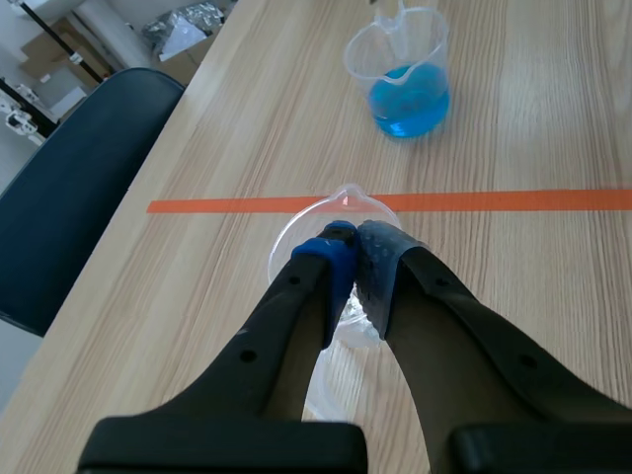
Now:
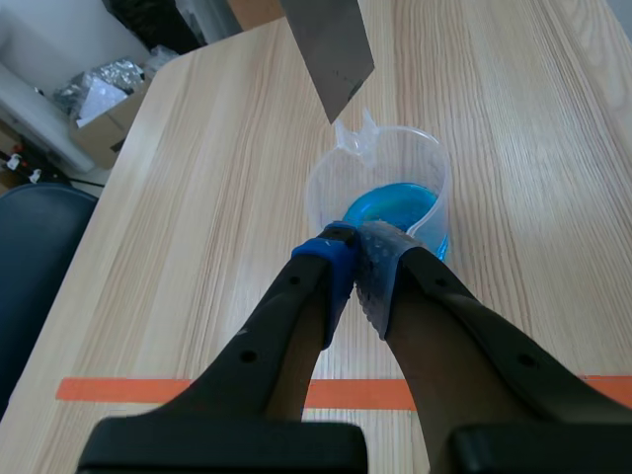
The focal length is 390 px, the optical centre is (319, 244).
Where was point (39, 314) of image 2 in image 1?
[133, 170]
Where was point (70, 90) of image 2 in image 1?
[157, 27]
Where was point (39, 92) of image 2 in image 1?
[130, 26]
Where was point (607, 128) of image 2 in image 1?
[600, 33]
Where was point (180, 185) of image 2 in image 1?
[252, 77]
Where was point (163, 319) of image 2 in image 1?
[229, 163]
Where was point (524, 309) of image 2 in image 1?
[495, 153]
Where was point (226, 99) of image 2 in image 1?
[298, 14]
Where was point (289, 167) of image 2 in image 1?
[341, 63]
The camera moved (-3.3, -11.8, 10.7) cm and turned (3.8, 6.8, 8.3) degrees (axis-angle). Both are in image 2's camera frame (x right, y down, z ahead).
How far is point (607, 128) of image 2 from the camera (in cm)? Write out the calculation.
Same point in image 1: (600, 33)
Lens distortion: small
With the camera's turn undone = (600, 33) rotated by (-3.8, -6.8, -8.3) degrees = (500, 47)
Parallax in x = 500 − 607 = -107 px
Pixels from centre = 500 − 319 = 181 px
Depth = (focal length × move right − pixels from centre × move ahead) ÷ parallax = (390 × (-3.3) − 181 × 10.7) ÷ (-107) = (-1287 − 1936.7) ÷ (-107) = -3223.7 ÷ (-107) = 30.1 cm
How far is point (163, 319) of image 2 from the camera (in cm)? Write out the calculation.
Same point in image 1: (229, 163)
Lens distortion: small
With the camera's turn undone = (229, 163) rotated by (-3.8, -6.8, -8.3) degrees = (171, 205)
Parallax in y = 205 − 319 = -114 px
Pixels from centre = 205 − 244 = -39 px
Depth = (focal length × move down − pixels from centre × move ahead) ÷ parallax = (390 × (-11.8) − (-39) × 10.7) ÷ (-114) = (-4602 − (-417.3)) ÷ (-114) = -4184.7 ÷ (-114) = 36.7 cm
